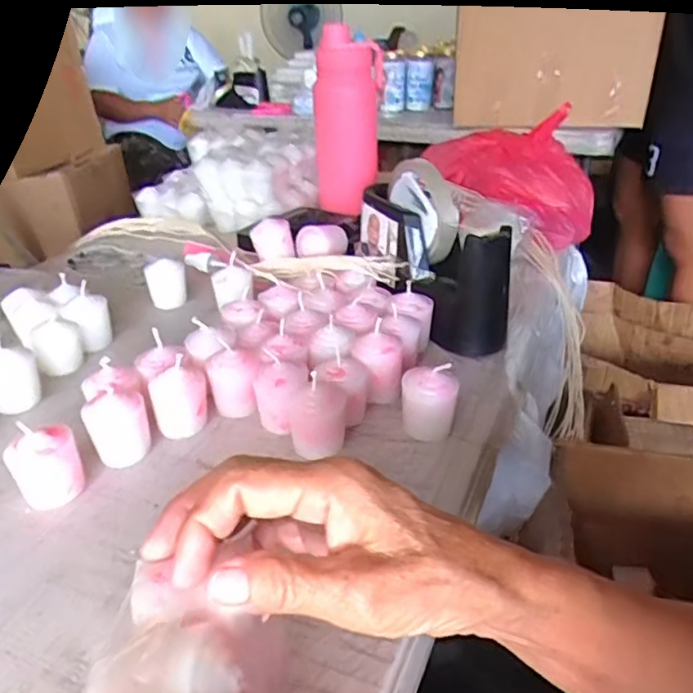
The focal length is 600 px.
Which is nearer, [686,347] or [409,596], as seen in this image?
[409,596]

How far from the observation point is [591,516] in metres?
0.714

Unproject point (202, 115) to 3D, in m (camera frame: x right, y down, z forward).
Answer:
(-0.490, -0.784, 2.039)

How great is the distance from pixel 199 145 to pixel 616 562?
33.43 inches

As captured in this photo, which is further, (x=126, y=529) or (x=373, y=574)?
(x=126, y=529)

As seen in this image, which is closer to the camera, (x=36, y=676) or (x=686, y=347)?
(x=36, y=676)

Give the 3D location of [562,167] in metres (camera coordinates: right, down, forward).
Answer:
(0.252, -0.209, 0.699)

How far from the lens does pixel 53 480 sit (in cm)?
36.1

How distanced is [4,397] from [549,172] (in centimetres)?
59.0

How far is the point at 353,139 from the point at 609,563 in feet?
2.110

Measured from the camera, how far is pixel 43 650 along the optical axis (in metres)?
0.285

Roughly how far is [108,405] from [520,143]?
0.573 metres

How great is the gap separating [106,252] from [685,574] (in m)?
0.827

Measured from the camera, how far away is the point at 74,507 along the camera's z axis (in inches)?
14.42

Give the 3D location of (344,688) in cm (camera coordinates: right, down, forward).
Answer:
(-0.1, 15.0, 26.4)

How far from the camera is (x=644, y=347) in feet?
4.600

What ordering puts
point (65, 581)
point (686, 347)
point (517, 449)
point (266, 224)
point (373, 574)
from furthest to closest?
point (686, 347) → point (266, 224) → point (517, 449) → point (65, 581) → point (373, 574)

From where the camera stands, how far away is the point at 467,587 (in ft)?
0.705

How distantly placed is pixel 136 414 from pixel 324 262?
234 millimetres

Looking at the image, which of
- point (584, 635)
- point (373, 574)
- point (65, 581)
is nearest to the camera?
point (373, 574)

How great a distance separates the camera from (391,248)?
1.809 ft

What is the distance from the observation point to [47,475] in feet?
1.176

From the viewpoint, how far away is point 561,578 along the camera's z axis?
0.775 ft
